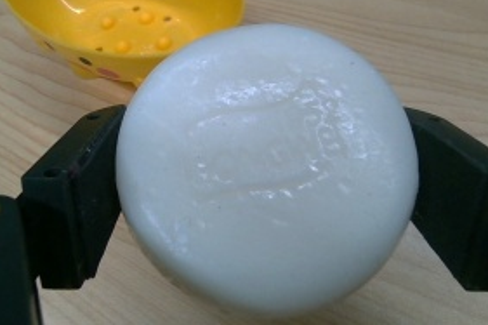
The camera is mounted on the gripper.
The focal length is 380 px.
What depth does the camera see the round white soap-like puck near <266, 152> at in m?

0.073 m.

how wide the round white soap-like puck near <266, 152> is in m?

0.061 m.

